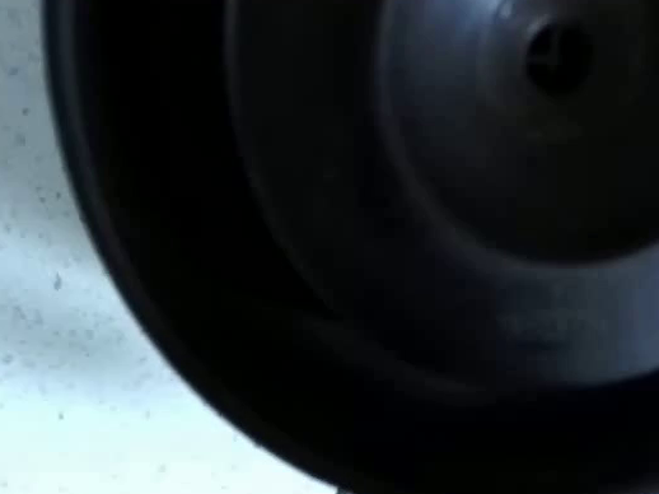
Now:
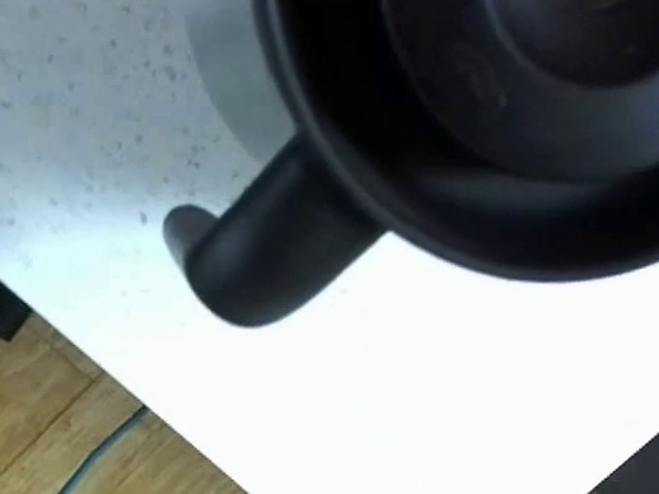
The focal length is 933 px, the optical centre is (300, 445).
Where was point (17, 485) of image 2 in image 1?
out of view
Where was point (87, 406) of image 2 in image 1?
hidden
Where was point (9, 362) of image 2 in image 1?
out of view
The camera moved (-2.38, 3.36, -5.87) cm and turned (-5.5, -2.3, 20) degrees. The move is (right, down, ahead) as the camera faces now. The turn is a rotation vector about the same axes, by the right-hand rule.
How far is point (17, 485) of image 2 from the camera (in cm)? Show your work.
In image 1: out of view, so can't triangulate
Depth ≈ 135.4 cm
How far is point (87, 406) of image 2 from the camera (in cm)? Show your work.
In image 1: hidden, so can't triangulate
Depth ≈ 131.9 cm
